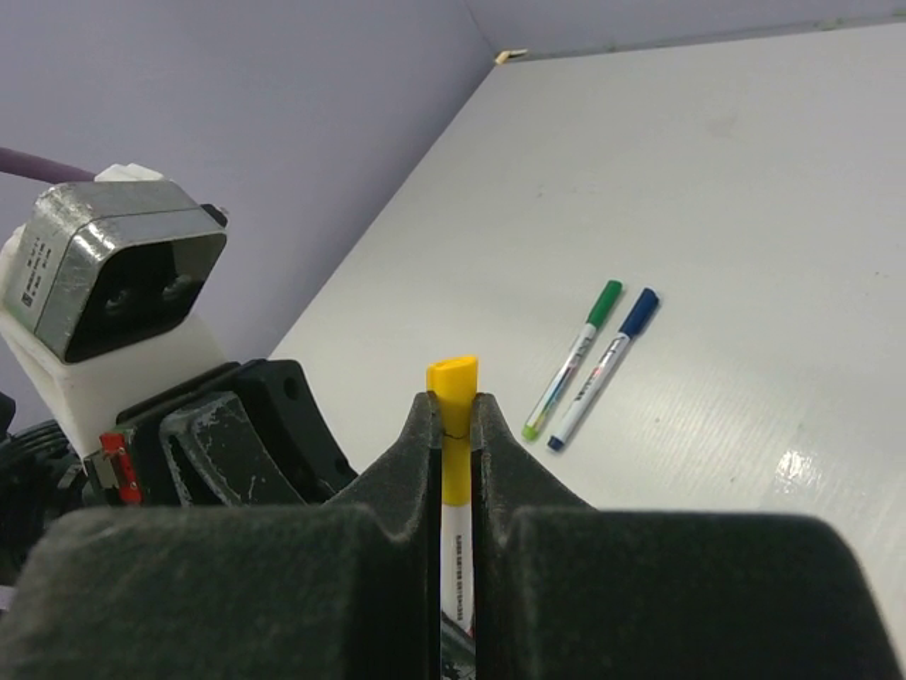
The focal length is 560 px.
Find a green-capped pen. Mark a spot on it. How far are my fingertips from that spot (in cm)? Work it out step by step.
Where the fingertips would meet: at (458, 406), depth: about 15.0 cm
Green-capped pen: at (612, 291), depth: about 43.7 cm
Forward = object depth - fingertip depth = 43.7 - 15.0 = 28.7 cm
Right of the fingertips: about 11.9 cm
Down from the fingertips: about -6.0 cm
Total distance = sqrt(forward^2 + right^2 + down^2) = sqrt(28.7^2 + 11.9^2 + (-6.0)^2) = 31.6 cm
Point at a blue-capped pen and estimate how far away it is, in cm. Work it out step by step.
Position in the image: (646, 303)
Edges: (554, 449), (653, 293)
Size in pixels = sqrt((653 - 554)^2 + (449 - 293)^2) = 185 px
Real size: about 13.8 cm
Distance from the camera = focal length * real size / size in pixels = 560 * 13.8 / 185 = 41.8 cm
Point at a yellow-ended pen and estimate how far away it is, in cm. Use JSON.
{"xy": [455, 376], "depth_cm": 13.9}
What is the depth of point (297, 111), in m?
0.647
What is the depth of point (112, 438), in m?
0.143
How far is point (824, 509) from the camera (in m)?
0.292
